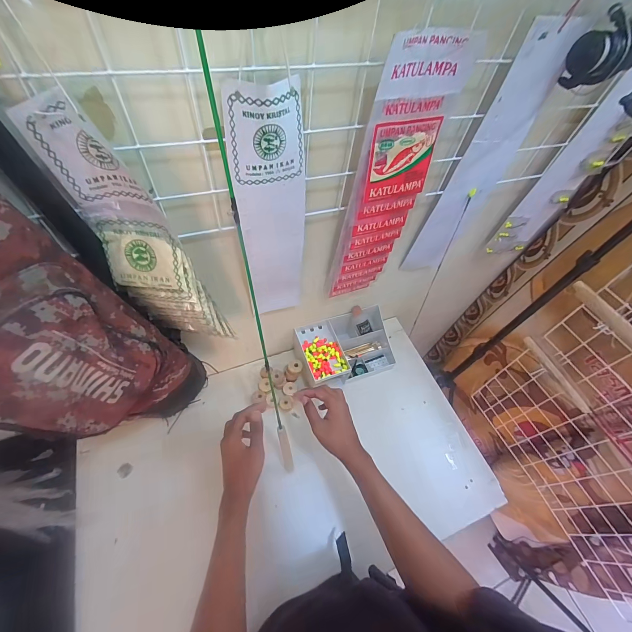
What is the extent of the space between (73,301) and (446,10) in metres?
0.502

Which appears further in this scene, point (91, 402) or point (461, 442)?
point (461, 442)

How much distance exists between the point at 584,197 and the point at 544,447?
65.3 centimetres

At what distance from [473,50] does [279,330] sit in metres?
0.574

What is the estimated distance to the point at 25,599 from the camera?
0.521 metres

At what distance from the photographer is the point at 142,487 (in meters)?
0.612

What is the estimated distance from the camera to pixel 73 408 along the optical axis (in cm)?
34.8

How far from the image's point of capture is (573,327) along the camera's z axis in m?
0.659

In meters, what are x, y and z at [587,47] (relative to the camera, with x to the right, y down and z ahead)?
(0.321, -0.318, 0.359)

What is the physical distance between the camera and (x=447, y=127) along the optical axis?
450 millimetres

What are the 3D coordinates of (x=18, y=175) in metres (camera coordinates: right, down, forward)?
(-0.270, -0.128, 0.275)

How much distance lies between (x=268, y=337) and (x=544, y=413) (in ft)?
2.533

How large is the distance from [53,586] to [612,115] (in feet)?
4.005

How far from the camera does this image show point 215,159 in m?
0.349

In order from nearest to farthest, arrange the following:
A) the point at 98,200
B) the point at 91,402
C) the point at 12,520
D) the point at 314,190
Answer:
the point at 98,200 < the point at 91,402 < the point at 314,190 < the point at 12,520

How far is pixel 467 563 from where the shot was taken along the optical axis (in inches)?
46.99

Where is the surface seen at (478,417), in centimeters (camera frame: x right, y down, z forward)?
(62.6, 39.0, 116.7)

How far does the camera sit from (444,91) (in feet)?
1.173

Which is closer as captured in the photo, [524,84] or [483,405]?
[524,84]

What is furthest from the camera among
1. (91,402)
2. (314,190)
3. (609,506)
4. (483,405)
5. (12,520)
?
(483,405)

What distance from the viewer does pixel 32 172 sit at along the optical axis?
0.279 meters

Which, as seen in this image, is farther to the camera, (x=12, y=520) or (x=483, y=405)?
(x=483, y=405)

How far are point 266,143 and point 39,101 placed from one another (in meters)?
0.186
